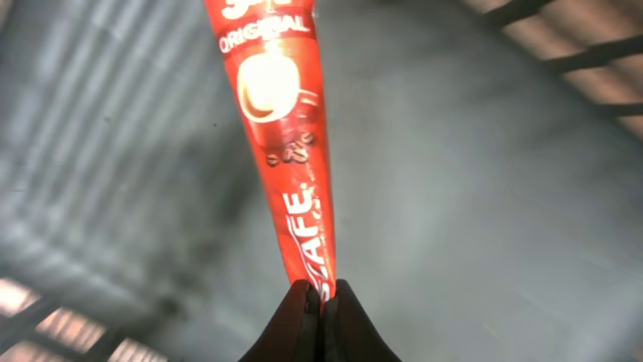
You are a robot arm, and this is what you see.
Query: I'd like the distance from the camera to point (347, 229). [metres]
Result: 0.180 m
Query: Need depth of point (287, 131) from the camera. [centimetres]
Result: 8.4 cm
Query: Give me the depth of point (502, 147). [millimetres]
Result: 171 mm
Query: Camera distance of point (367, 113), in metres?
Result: 0.167 m
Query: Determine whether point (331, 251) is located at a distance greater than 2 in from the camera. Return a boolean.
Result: true
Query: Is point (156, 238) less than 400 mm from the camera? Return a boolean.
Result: true
